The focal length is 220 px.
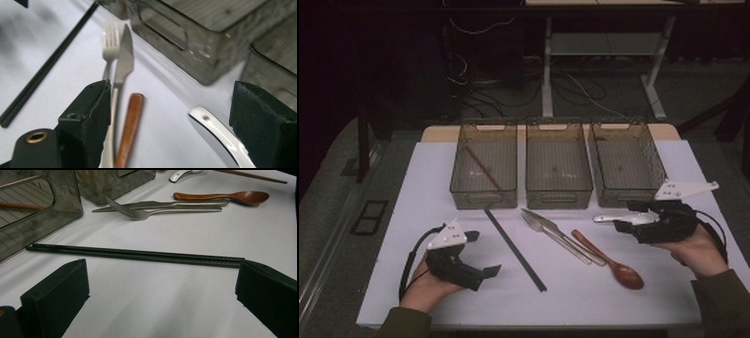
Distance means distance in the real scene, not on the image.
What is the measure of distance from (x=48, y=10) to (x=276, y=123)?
1.321 feet

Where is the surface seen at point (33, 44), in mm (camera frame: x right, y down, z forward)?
(-174, -60, 321)

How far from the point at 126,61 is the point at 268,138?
0.707ft

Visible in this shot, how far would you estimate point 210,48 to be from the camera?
0.196 metres

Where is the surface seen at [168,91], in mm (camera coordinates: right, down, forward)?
(22, 8, 240)

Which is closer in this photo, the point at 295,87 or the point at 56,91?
the point at 295,87

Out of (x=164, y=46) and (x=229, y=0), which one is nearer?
(x=164, y=46)

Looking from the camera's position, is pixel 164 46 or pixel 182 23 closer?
pixel 182 23

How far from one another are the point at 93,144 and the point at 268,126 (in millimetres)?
60

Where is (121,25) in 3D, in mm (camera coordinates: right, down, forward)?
(-41, -89, 325)

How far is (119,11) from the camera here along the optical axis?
32.0 cm

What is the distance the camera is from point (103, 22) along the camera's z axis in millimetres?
332

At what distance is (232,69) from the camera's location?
248 mm

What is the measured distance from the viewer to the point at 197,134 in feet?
0.672

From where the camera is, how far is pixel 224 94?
22.9 centimetres

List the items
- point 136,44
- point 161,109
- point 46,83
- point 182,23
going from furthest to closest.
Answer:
point 136,44, point 46,83, point 161,109, point 182,23

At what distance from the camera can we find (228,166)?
18.5cm

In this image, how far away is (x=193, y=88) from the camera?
238 mm

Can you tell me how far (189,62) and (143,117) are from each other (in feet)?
0.252

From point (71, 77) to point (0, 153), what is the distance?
0.108 meters

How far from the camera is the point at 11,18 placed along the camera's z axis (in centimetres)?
37.4

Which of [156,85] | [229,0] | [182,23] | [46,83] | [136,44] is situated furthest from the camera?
[229,0]

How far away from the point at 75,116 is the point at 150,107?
16.3cm
